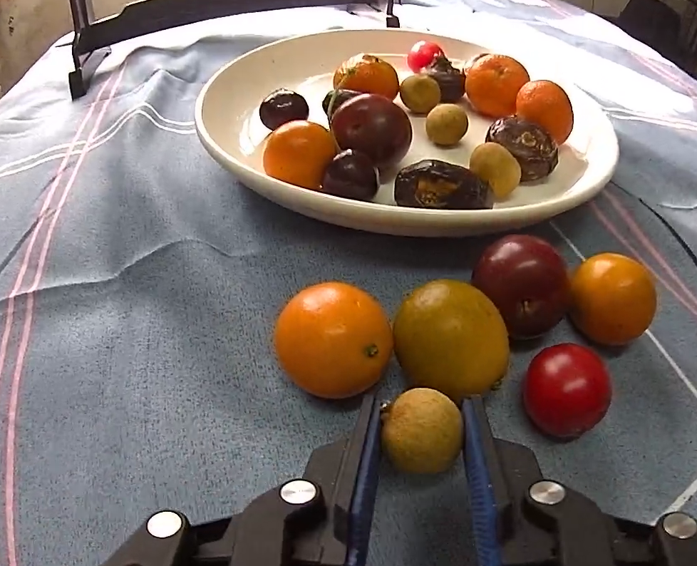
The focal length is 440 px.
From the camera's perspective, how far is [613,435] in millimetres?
132

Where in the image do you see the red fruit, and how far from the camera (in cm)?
[567,389], 12.2 cm

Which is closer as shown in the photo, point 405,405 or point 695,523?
point 695,523

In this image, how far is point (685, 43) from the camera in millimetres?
910

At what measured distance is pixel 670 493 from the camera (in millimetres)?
112

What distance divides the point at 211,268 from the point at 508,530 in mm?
147

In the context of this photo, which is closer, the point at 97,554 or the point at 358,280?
the point at 97,554

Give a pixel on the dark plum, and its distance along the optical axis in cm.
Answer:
[522,284], 14.4 cm

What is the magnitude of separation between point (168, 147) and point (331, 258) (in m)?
0.145

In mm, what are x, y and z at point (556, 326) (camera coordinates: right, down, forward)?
(85, 18, 166)

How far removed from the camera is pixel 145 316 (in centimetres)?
17.1

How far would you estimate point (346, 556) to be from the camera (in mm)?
66

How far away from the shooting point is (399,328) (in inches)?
5.51

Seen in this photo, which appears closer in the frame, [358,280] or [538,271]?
[538,271]

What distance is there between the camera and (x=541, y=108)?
22.7cm

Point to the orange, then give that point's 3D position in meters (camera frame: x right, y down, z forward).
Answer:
[333,339], at (-0.005, 0.016, 0.127)

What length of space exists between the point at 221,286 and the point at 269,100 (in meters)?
0.129

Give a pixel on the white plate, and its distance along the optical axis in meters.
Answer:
[240,133], 0.242 meters

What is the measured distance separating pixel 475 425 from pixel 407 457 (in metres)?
0.020

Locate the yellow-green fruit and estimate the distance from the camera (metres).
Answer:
(450, 336), 0.128 metres

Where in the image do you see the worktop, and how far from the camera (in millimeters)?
(105,333), 167 millimeters

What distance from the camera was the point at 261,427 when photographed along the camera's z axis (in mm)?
141

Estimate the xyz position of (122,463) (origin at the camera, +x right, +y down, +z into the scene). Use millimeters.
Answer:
(-82, 61, 130)
